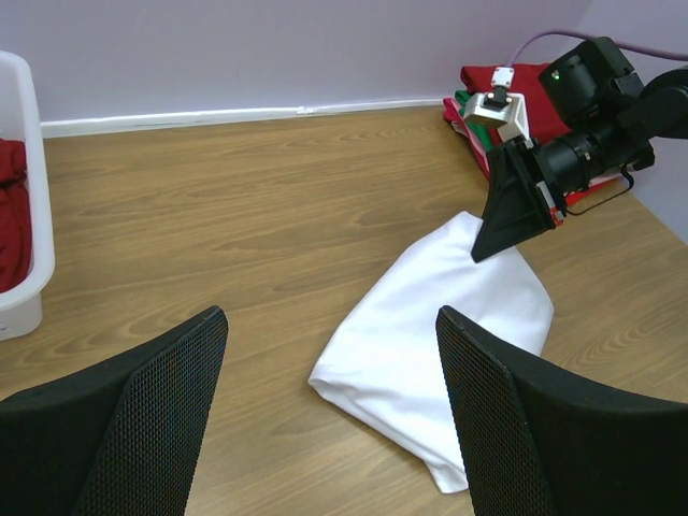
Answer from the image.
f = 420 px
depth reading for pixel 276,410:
40 cm.
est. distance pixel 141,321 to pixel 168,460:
36 cm.
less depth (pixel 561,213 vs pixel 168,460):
Pixel 168,460.
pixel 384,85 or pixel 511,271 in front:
Pixel 511,271.
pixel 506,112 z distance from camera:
43 cm.
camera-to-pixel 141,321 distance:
42 cm.
